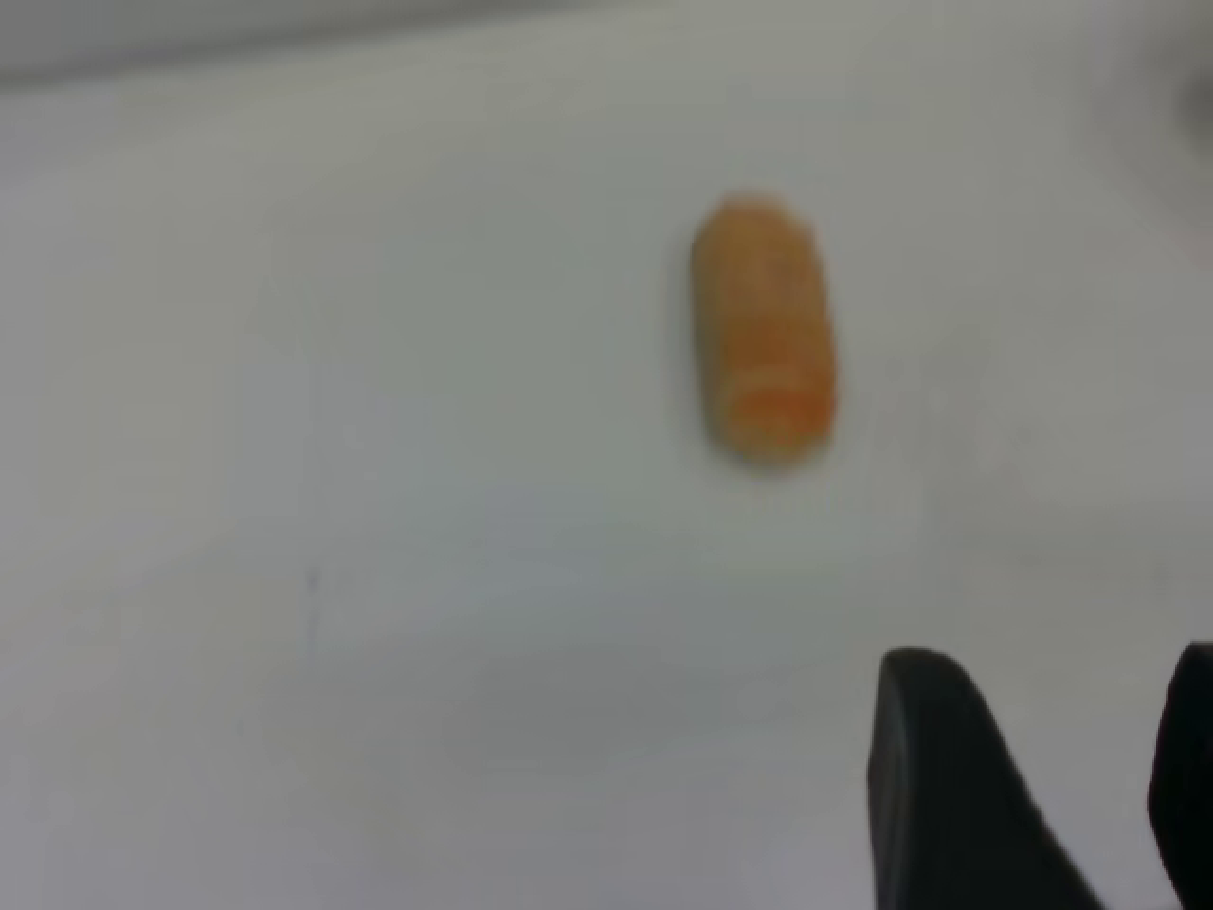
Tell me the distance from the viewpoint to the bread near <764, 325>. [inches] It's about 20.7 in away.
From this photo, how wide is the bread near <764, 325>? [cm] I'd estimate 6.3 cm.
